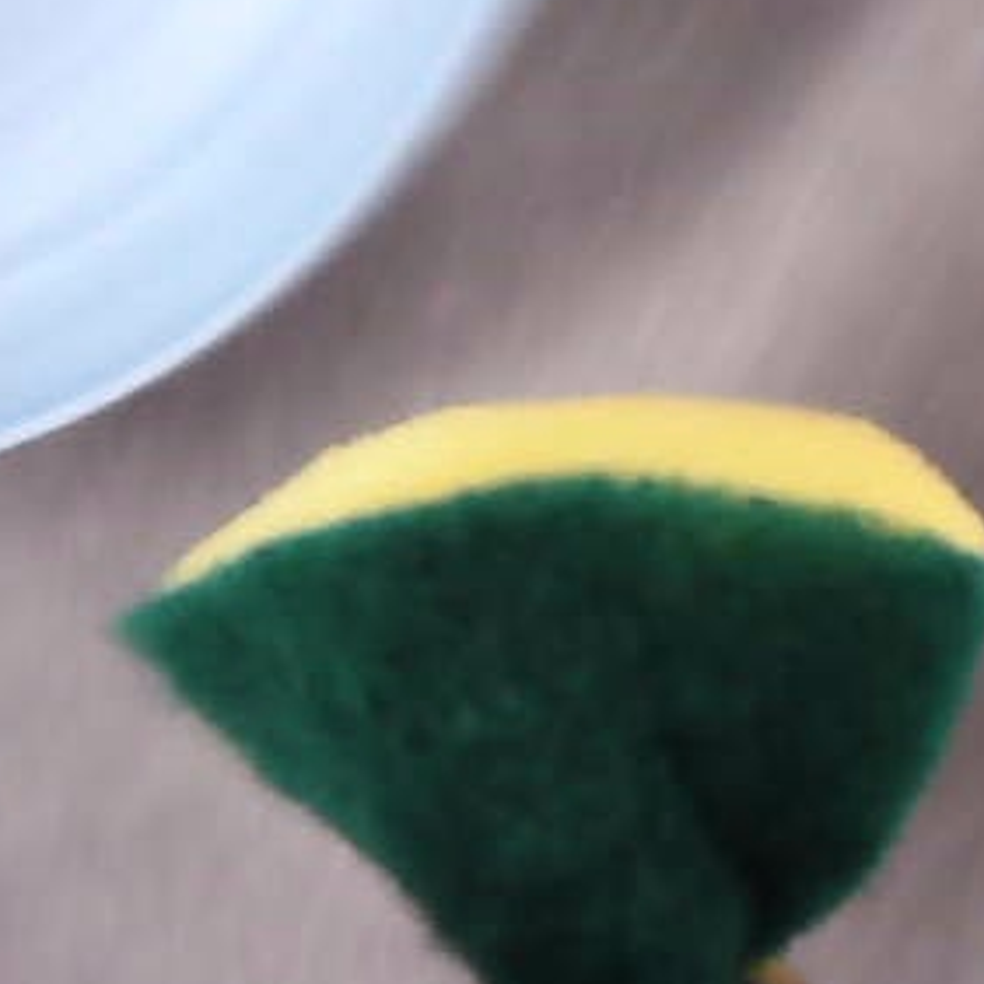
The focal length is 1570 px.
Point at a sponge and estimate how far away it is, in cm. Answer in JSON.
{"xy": [618, 663], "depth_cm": 11.4}
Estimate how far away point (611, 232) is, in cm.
27.9
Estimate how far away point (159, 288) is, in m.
0.262
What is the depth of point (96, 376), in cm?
25.9
